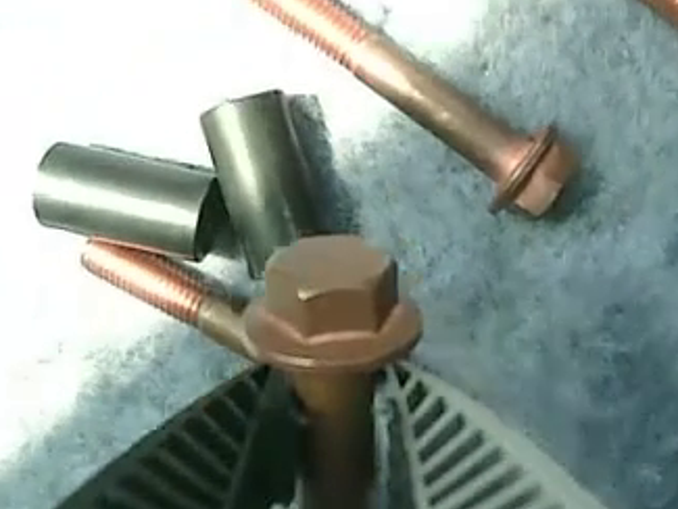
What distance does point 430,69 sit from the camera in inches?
7.25

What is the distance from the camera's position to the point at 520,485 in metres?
0.097

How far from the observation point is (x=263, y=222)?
0.181m

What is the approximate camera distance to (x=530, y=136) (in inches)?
7.03

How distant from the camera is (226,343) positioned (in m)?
0.196

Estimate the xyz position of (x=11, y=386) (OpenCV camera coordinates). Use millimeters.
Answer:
(-73, 29, 213)

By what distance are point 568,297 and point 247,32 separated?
3.30 inches

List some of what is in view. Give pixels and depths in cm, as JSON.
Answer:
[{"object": "hex-headed copper bolt", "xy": [332, 307], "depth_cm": 10.7}]

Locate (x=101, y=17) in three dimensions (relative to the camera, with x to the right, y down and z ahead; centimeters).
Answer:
(-4.9, -4.8, 19.3)

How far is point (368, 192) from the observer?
0.629 ft

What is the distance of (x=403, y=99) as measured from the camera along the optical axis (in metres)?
0.179

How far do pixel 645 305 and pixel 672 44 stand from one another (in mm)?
51

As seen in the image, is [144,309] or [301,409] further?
[144,309]

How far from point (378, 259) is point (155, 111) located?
99 millimetres

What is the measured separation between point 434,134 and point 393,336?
79 mm

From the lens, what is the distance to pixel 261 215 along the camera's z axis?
0.595 feet

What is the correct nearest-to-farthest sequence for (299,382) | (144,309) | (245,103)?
(299,382), (245,103), (144,309)

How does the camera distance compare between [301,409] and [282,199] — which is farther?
[282,199]
